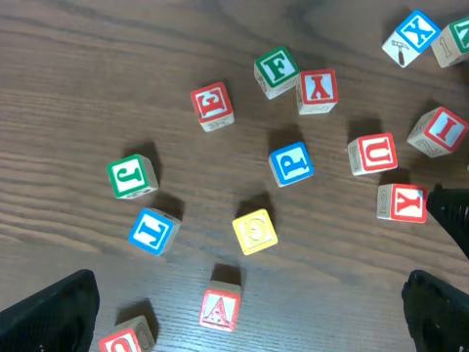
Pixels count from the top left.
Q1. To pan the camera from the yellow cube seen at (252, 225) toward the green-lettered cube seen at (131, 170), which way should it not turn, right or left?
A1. right

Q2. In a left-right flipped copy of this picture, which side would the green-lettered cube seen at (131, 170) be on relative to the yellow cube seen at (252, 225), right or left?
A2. right

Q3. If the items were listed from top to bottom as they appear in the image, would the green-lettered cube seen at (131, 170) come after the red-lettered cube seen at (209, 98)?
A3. yes

